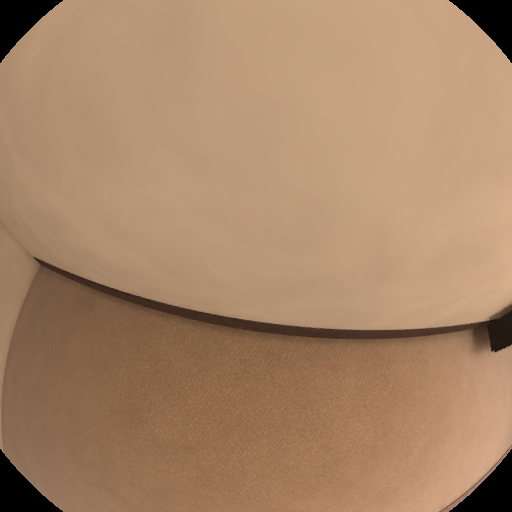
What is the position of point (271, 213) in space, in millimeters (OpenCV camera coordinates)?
(25, -67, 300)

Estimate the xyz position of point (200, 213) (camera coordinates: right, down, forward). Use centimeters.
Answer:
(-9.7, -7.4, 32.2)

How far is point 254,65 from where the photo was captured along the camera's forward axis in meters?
0.129

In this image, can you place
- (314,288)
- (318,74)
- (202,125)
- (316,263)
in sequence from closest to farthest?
(318,74) → (202,125) → (316,263) → (314,288)

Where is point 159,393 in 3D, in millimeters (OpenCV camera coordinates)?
(-462, 658, 678)

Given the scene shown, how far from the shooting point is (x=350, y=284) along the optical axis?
439 millimetres

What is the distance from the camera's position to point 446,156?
0.472 ft

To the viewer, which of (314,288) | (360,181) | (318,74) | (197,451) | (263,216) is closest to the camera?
(318,74)

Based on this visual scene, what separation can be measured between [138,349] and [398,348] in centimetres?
140.9

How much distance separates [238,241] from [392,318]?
68.4cm

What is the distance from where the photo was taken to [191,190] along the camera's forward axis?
282 mm

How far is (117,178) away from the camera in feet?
0.882

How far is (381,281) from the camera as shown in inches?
16.08

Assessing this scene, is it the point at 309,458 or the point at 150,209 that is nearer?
the point at 150,209

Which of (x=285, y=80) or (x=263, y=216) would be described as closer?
(x=285, y=80)

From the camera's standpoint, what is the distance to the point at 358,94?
0.436 feet

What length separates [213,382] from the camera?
29.00 inches

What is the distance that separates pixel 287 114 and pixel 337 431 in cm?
110.1

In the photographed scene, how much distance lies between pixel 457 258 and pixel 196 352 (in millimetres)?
1044

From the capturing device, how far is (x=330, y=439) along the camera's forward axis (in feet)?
1.806

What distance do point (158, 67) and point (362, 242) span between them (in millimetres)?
410

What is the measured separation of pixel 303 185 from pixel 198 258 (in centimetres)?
30.0

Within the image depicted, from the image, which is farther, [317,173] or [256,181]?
[256,181]
